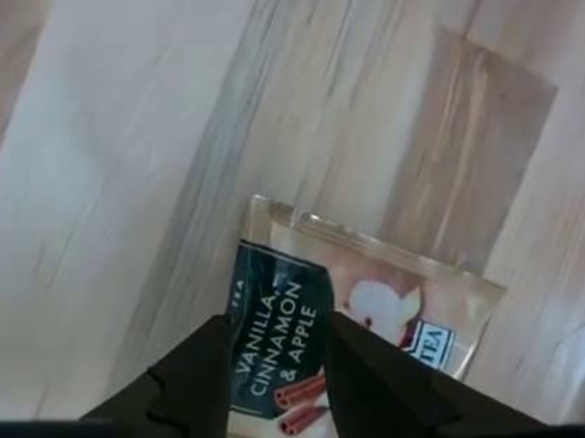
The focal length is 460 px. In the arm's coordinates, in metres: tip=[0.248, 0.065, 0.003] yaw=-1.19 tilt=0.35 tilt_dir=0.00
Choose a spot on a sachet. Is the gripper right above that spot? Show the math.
Sachet: pixel (404, 316)
Going straight down, the gripper lands at: (272, 329)
Gap right in the picture ≈ 0.038 m
Gap up in the picture ≈ 0.002 m
Picture right, in the arm's axes = (cos(yaw), sin(yaw)) = (cos(-1.19), sin(-1.19)) = (0.372, -0.928)
Picture up, in the arm's axes = (-sin(yaw), cos(yaw)) = (0.928, 0.372)
Move = gap right * picture right + gap up * picture up = 0.038 * (0.372, -0.928) + 0.002 * (0.928, 0.372) = (0.016, -0.035) m
New position = tip + move = (0.248, 0.065) + (0.016, -0.035) = (0.264, 0.030) m
Length of the move = sqrt(0.016^2 + (-0.035)^2) = 0.038 m
Lined up (within 0.02 m)? 0.038 >= 0.02, so no
